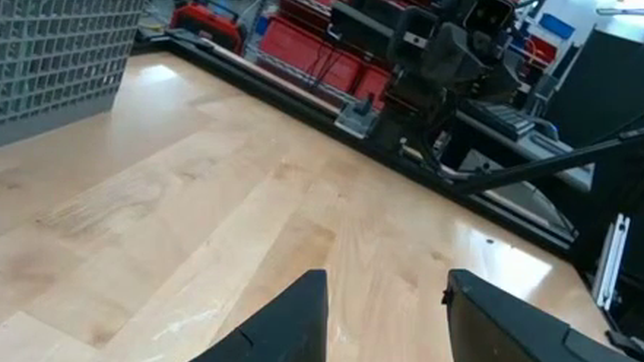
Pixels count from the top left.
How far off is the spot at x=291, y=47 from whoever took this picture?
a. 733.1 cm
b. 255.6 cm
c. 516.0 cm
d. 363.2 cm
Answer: b
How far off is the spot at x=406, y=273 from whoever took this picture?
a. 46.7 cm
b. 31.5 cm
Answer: a
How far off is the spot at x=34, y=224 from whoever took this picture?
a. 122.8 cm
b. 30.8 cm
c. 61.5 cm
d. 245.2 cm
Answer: b
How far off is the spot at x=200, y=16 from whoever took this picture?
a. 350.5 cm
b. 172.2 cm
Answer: a
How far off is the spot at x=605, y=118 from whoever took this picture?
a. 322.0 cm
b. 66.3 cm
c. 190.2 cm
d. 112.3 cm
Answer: a
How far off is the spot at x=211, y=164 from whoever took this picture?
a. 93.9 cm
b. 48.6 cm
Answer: b
